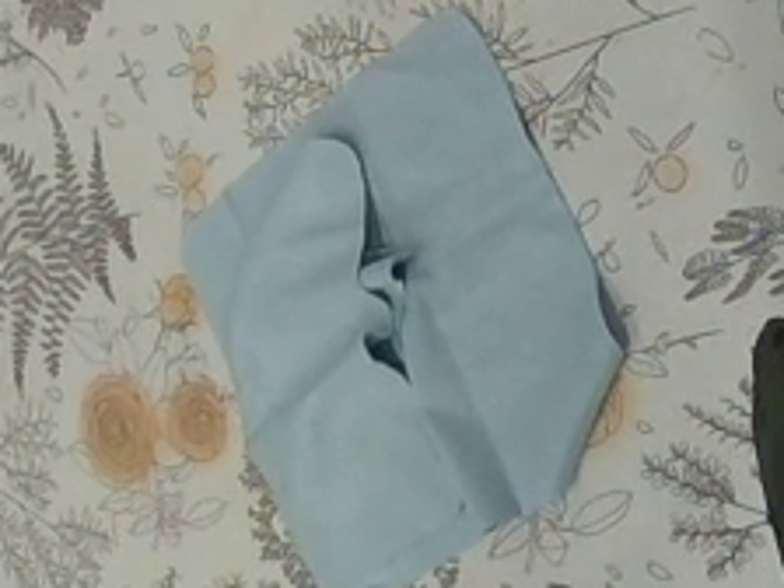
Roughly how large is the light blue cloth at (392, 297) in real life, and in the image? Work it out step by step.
Actual span ~ 13.0 cm
Opposite edges: (306, 125), (503, 519)
Apparent span = sqrt((503 - 306)**2 + (519 - 125)**2) = 441 px
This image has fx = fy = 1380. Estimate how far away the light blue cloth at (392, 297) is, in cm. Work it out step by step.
Distance from the camera = focal length * actual span / apparent span = 1380 * 13.0 / 441 = 40.7 cm
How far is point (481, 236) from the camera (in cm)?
37.9
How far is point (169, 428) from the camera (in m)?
0.46
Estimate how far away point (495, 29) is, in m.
0.37
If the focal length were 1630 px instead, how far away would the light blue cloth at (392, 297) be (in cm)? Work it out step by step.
Distance from the camera = focal length * actual span / apparent span = 1630 * 13.0 / 441 = 48.0 cm
